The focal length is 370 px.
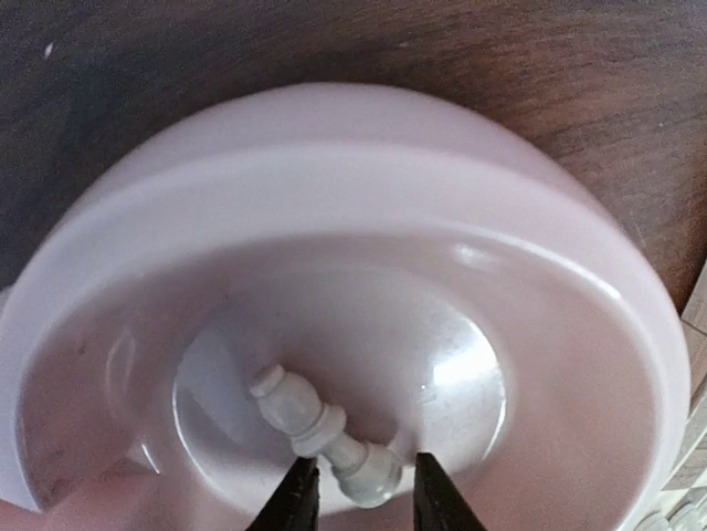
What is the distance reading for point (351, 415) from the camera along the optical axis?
0.089 m

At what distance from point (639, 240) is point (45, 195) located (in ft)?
0.551

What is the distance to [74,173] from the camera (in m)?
0.073

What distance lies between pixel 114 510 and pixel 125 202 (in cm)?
8.6

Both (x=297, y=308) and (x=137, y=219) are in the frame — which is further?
(x=297, y=308)

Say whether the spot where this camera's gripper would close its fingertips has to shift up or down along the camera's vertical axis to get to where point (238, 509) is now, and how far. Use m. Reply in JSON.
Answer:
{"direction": "down", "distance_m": 0.020}

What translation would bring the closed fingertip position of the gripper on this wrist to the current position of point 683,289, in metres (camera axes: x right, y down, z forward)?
(0.110, -0.048, 0.003)

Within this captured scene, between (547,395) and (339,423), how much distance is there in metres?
0.052

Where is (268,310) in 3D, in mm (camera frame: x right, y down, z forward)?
(-20, 7, 77)

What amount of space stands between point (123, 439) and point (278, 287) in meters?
0.056

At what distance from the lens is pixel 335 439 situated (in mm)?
86

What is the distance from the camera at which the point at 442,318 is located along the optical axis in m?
0.080

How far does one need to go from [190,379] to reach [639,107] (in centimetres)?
13.9

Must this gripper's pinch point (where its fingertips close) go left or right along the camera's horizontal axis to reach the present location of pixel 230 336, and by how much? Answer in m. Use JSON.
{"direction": "left", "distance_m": 0.031}

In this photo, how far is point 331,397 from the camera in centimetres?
8.7

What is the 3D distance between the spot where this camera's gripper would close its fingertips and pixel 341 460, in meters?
0.010

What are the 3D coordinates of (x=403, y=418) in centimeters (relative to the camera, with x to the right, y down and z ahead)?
(1.0, 3.6, 9.0)

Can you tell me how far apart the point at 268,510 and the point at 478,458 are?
0.204ft

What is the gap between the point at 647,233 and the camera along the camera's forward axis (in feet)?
0.291

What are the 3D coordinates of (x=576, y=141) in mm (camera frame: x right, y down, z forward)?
(54, -34, 79)

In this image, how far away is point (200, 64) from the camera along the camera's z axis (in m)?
0.069

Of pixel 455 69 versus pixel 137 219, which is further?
pixel 455 69

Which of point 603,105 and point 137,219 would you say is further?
point 603,105

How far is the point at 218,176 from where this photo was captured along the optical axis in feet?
0.102

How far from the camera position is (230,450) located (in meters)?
0.090
